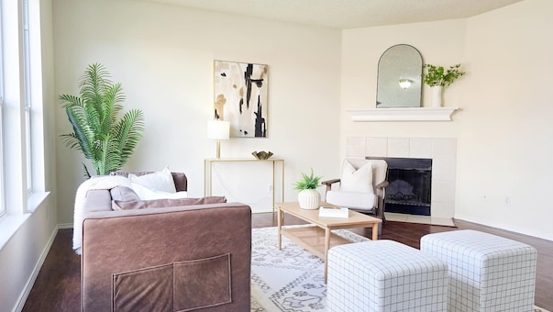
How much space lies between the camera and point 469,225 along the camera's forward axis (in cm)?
493

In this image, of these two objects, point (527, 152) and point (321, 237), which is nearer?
point (321, 237)

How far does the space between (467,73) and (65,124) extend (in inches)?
216

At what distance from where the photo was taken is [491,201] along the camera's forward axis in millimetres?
4909

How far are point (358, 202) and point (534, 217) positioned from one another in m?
2.15

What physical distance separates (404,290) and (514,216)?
3.62m

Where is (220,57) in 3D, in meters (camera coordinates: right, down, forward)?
(-0.80, -1.42, 5.17)

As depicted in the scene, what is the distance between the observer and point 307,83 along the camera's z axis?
573 centimetres

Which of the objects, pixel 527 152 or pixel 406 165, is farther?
pixel 406 165

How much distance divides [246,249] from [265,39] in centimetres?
411

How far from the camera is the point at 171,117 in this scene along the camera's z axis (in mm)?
4944

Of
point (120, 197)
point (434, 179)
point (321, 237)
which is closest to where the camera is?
point (120, 197)

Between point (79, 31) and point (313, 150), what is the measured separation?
3633 mm

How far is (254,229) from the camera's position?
4.44 metres

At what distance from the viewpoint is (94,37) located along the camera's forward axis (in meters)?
4.51

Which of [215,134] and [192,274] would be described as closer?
[192,274]

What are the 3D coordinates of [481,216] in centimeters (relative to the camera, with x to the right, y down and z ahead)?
(288, 85, 504)

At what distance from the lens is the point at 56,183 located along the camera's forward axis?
4.37 meters

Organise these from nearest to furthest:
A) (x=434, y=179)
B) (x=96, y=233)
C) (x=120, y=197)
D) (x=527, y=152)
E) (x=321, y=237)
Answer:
1. (x=96, y=233)
2. (x=120, y=197)
3. (x=321, y=237)
4. (x=527, y=152)
5. (x=434, y=179)

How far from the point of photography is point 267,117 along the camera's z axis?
5.49 m

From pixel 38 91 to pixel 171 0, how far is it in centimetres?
206

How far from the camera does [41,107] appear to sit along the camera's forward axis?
355 cm

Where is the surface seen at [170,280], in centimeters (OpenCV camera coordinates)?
(-54, 63, 182)
